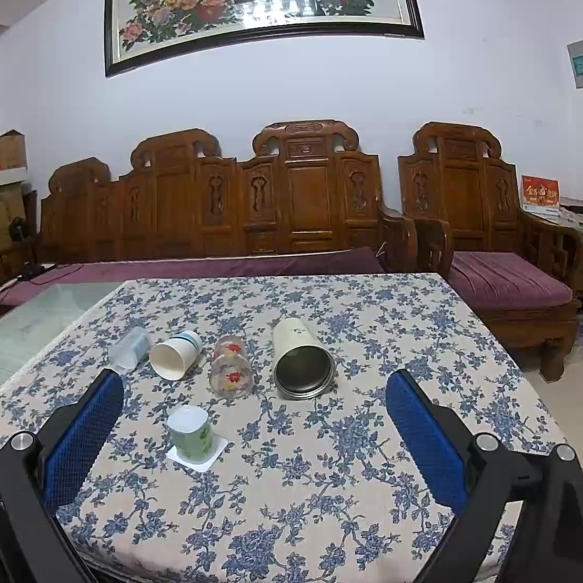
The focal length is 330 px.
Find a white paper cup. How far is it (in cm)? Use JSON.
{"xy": [172, 357], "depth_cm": 51.6}
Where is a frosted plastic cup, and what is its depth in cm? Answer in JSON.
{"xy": [190, 428], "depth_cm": 34.1}
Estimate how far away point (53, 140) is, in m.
1.752
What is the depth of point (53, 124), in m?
1.712
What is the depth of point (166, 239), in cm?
169.7
